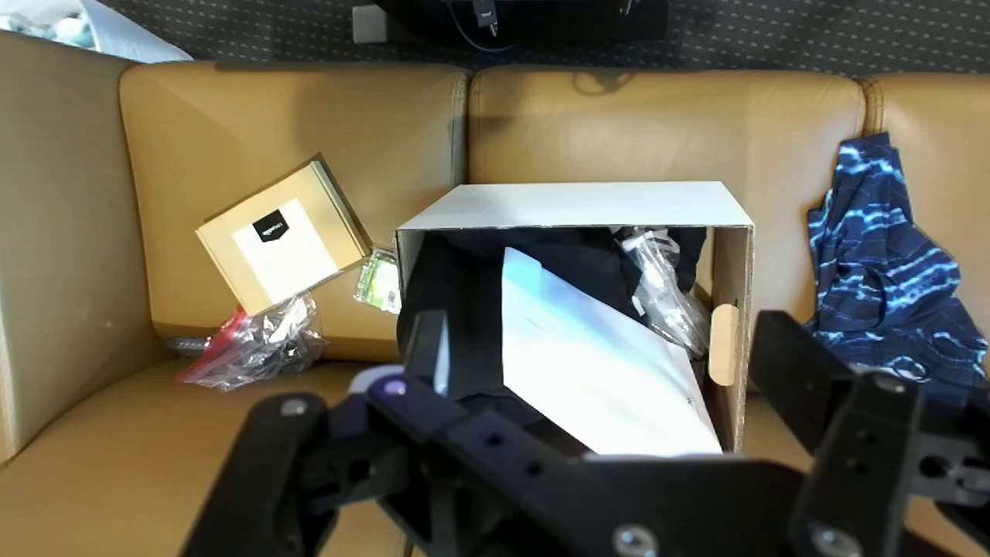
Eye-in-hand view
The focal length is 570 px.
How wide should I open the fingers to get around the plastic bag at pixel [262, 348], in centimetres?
13.1 centimetres, roughly.
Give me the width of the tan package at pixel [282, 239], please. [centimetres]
I'd estimate 17.0 centimetres.
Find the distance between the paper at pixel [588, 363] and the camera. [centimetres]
Maybe 60.1 centimetres.
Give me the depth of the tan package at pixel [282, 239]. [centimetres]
Estimated at 89.4 centimetres.
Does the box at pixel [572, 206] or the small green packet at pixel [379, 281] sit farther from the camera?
I'd go with the small green packet.
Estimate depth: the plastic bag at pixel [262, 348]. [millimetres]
It's about 971 millimetres away.
